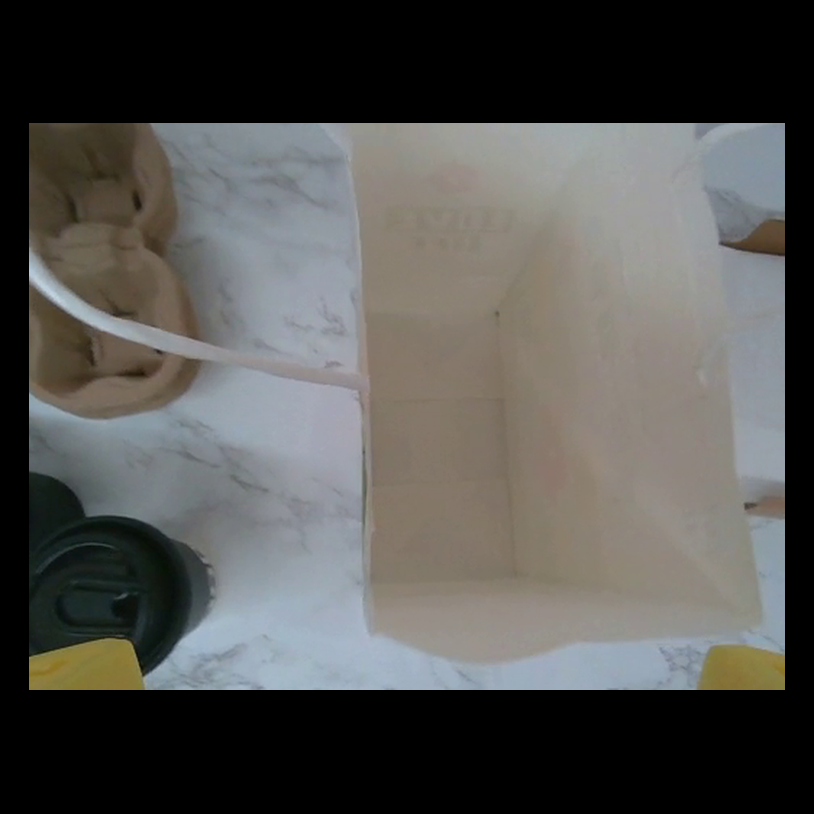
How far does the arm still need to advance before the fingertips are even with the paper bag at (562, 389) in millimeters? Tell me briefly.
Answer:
Around 232 millimetres to go.
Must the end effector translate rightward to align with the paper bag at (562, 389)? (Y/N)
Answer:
Y
